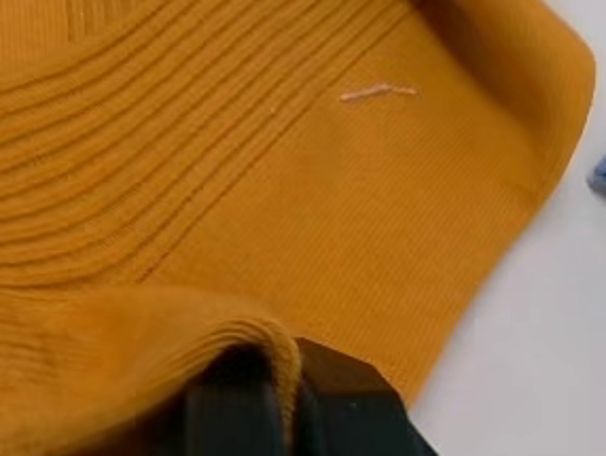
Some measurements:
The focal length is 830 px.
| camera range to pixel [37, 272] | 4.4 inches |
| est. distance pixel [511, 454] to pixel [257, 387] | 3.0 inches |
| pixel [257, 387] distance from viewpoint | 2.9 inches |
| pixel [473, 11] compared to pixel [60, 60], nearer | pixel [60, 60] |
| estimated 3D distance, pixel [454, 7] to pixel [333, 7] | 1.1 inches |
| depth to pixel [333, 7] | 6.6 inches |
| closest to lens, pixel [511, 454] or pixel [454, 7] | pixel [511, 454] |
